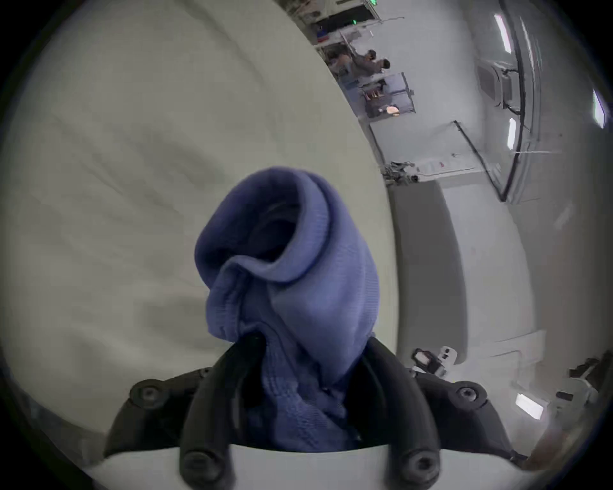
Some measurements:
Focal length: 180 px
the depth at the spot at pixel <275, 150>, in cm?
26.6 centimeters
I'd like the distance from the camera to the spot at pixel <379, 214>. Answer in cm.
93.7 centimeters
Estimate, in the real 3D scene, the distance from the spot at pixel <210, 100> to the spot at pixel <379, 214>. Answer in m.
0.933 meters
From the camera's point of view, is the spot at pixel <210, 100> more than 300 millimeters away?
No
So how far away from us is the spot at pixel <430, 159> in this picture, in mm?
6486 millimeters
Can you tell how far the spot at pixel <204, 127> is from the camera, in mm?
159 millimeters
